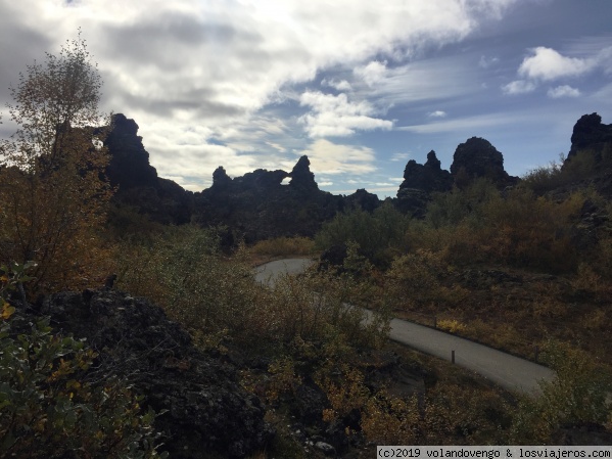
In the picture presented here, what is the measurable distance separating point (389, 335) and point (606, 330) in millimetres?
10058

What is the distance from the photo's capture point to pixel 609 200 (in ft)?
95.2

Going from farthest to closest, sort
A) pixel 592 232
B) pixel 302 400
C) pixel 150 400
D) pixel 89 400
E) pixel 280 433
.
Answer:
pixel 592 232
pixel 302 400
pixel 280 433
pixel 150 400
pixel 89 400

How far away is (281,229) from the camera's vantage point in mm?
64620

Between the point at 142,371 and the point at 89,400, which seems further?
the point at 142,371

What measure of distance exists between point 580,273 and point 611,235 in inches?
168

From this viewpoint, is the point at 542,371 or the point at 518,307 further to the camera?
the point at 518,307

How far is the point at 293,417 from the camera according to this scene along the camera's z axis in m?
8.51

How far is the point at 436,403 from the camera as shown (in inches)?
403

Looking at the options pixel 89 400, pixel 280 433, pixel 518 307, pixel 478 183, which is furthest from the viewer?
pixel 478 183

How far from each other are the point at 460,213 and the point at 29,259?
1376 inches

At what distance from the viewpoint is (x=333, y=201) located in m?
72.5

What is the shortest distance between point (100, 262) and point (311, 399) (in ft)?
20.7

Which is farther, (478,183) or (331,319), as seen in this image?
(478,183)

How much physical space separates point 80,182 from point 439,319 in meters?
16.0

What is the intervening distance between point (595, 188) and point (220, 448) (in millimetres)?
44363

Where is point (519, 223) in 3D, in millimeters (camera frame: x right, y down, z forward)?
(14649, -415, 25972)

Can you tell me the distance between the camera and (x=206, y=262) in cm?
1334

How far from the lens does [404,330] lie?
54.4 feet

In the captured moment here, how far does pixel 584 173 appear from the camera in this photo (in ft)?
161

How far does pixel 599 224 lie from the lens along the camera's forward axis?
24.6 m

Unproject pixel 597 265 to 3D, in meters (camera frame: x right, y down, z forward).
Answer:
(16.74, 2.06, 21.77)

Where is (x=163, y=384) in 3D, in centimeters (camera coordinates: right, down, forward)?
(-225, 246, 599)
